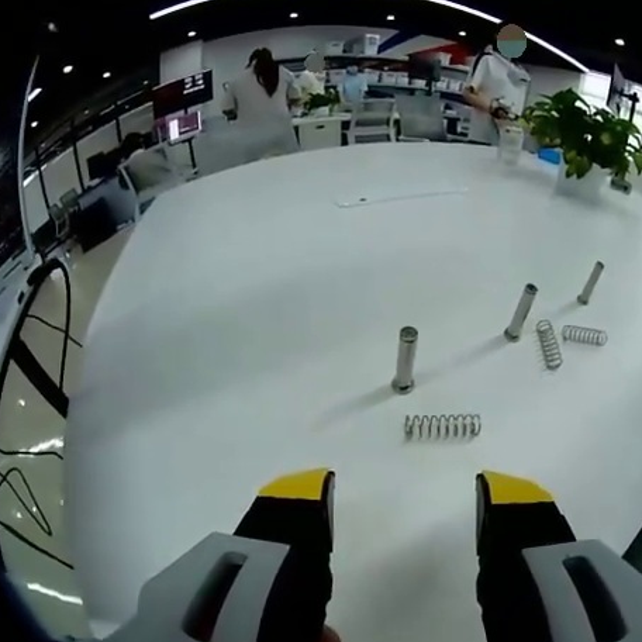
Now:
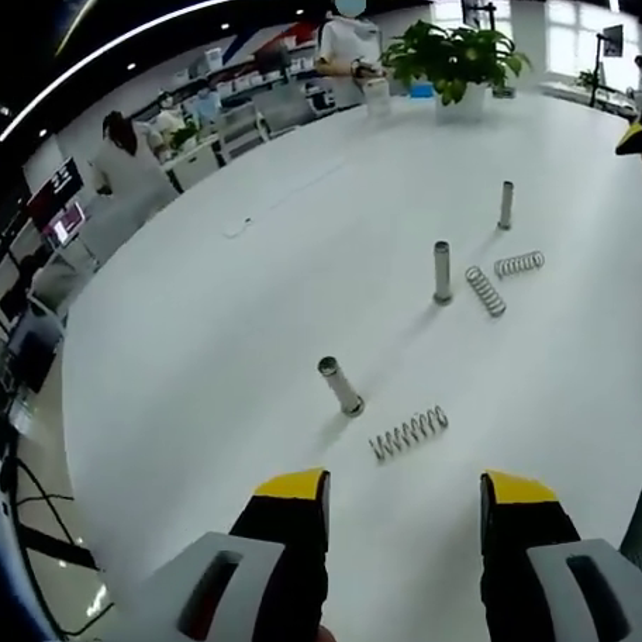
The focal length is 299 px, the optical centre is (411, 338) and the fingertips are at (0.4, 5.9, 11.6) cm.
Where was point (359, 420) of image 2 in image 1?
[403, 398]
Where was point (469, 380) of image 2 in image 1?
[510, 408]
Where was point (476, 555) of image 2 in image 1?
[474, 555]
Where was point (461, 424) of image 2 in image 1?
[490, 439]
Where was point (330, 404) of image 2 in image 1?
[384, 375]
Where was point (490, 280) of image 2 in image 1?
[556, 337]
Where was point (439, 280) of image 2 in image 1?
[516, 318]
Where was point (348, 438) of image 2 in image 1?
[386, 408]
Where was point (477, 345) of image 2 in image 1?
[527, 385]
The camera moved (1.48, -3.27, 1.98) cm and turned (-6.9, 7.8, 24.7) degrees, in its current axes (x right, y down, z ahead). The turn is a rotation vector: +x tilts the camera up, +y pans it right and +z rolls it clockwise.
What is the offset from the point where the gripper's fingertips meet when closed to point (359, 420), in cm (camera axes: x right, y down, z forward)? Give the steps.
Same point in image 1: (403, 398)
Lens distortion: small
With the camera's turn undone = (403, 398) rotated by (6.9, -7.8, -24.7) degrees = (382, 369)
Shift in y = 369 - 420 = -51 px
Pixels from centre = 369 - 338 = 31 px
Depth = (focal length * move down - pixels from centre * move ahead) / shift = (299 * (-3.27) - 31 * 1.98) / (-51) = (-977.73 - 61.38) / (-51) = -1039.11 / (-51) = 20.4 cm
Right of the camera: about -3.6 cm
Down from the camera: about 5.8 cm
From the fingertips = (right, down, depth) - fingertips = (-3.6, 5.8, 20.4) - (0.4, 5.9, 11.6) = (-4.0, -0.1, 8.8) cm
If I closed now, would that point be between the fingertips? no
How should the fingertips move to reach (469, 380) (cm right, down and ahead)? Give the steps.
Same point in image 1: (510, 408)
Lens distortion: small
With the camera's turn undone = (510, 408) rotated by (6.9, -7.8, -24.7) degrees = (478, 333)
Shift in y = 333 - 380 = -47 px
Pixels from centre = 333 - 338 = -5 px
Depth = (focal length * move down - pixels from centre * move ahead) / shift = (299 * (-3.27) - (-5) * 1.98) / (-47) = (-977.73 - (-9.9)) / (-47) = -967.83 / (-47) = 20.6 cm
Right of the camera = (x - centre x) * depth / focal length = (469 - 411) * 20.6 / 299 = 4.0 cm
Down from the camera = (y - centre y) * depth / focal length = (380 - 338) * 20.6 / 299 = 2.9 cm
From the fingertips = (right, down, depth) - fingertips = (4.0, 2.9, 20.6) - (0.4, 5.9, 11.6) = (3.6, -3.0, 9.0) cm
If I closed now, would that point be between the fingertips? no
